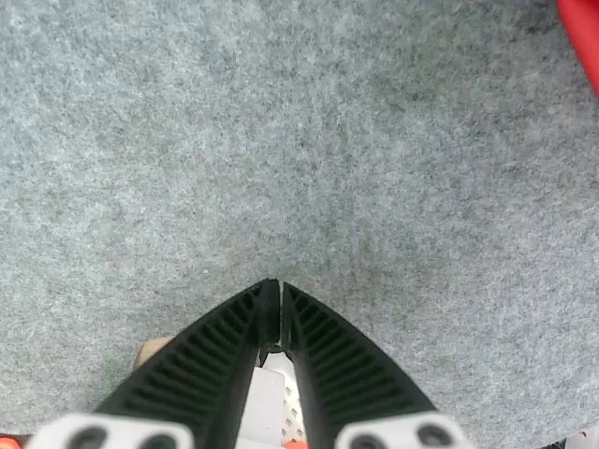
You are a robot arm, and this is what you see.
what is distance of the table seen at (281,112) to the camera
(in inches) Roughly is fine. 8 in
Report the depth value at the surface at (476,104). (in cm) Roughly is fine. 19 cm
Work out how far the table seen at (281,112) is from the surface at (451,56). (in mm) 79 mm
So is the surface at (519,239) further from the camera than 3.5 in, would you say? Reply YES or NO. YES
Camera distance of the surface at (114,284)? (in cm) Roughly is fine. 24 cm
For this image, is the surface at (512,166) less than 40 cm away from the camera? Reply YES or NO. YES
